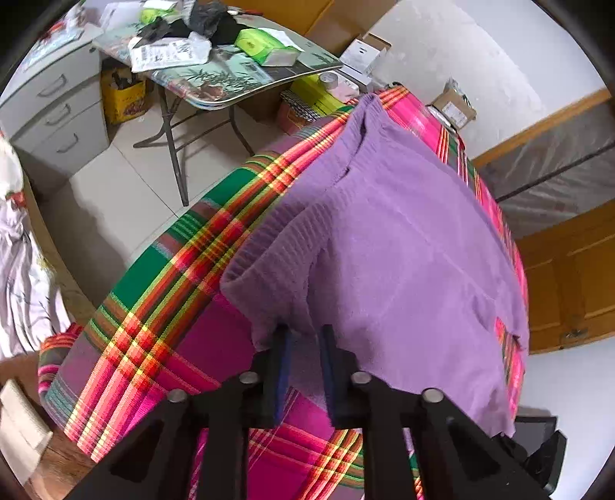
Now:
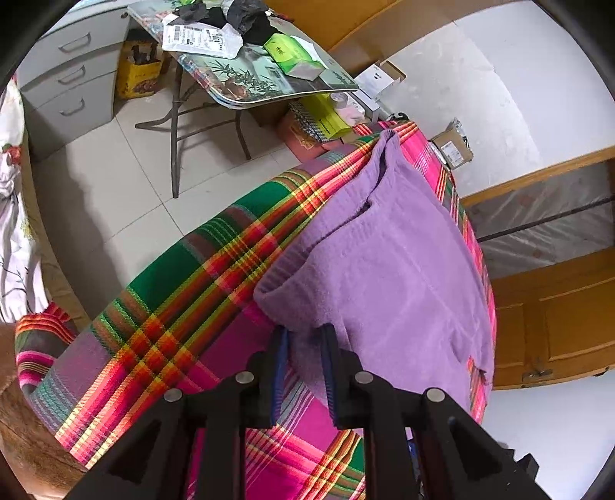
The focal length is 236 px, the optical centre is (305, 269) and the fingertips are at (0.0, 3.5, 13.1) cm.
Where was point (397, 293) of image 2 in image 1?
[395, 262]
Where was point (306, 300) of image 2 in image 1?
[280, 282]
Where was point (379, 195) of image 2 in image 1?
[359, 160]
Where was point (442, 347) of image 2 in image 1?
[464, 315]
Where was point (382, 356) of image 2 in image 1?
[385, 333]
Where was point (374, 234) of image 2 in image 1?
[357, 201]
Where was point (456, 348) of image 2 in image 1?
[479, 315]
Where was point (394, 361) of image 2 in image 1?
[401, 337]
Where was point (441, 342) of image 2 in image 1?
[461, 311]
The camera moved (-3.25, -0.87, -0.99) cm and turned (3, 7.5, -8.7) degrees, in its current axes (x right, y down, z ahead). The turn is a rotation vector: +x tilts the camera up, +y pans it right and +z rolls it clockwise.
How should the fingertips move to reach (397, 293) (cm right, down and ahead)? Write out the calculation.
Same point in image 1: (395, 262)
Lens distortion: small
Corrected for the turn = (395, 262) rotated by (-3, -7.5, 8.7) degrees = (360, 285)
Disparity in x = 360 − 397 = -37 px
Pixels from centre = 360 − 305 = 55 px
Depth = (focal length × move right − pixels from centre × move ahead) / disparity = (236 × (-3.25) − 55 × (-0.99)) / (-37) = (-767 − (-54.45)) / (-37) = -712.55 / (-37) = 19.3 cm
Right of the camera ≈ 7.9 cm
Down from the camera ≈ 2.0 cm
From the fingertips = (right, down, depth) − fingertips = (7.9, 2.0, 19.3) − (0.0, 3.5, 13.1) = (7.9, -1.5, 6.2) cm
Between the fingers? no
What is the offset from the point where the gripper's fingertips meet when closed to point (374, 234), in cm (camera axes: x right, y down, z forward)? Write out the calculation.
Same point in image 1: (357, 201)
Lens distortion: small
Corrected for the turn = (357, 201) rotated by (-3, -7.5, 8.7) degrees = (333, 222)
Disparity in x = 333 − 374 = -41 px
Pixels from centre = 333 − 305 = 28 px
Depth = (focal length × move right − pixels from centre × move ahead) / disparity = (236 × (-3.25) − 28 × (-0.99)) / (-41) = (-767 − (-27.72)) / (-41) = -739.28 / (-41) = 18.0 cm
Right of the camera ≈ 5.5 cm
Down from the camera ≈ -2.8 cm
From the fingertips = (right, down, depth) − fingertips = (5.5, -2.8, 18.0) − (0.0, 3.5, 13.1) = (5.5, -6.3, 4.9) cm
Between the fingers? no
